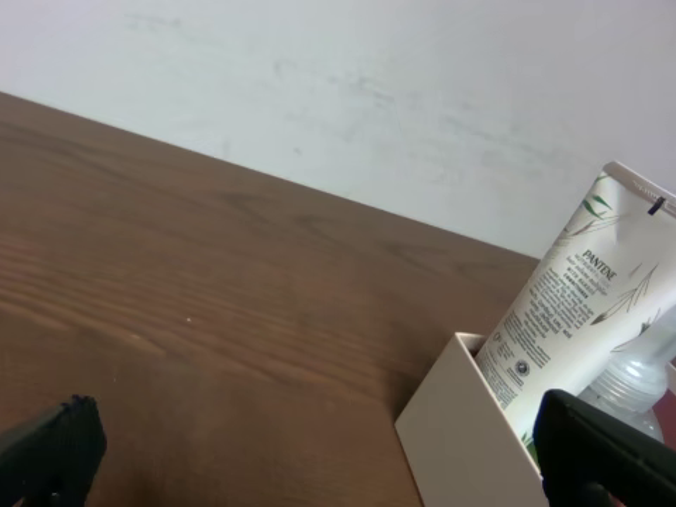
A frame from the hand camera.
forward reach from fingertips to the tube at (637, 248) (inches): 4.5
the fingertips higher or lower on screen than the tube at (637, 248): lower
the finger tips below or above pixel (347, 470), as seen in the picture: above
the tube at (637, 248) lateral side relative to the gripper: right
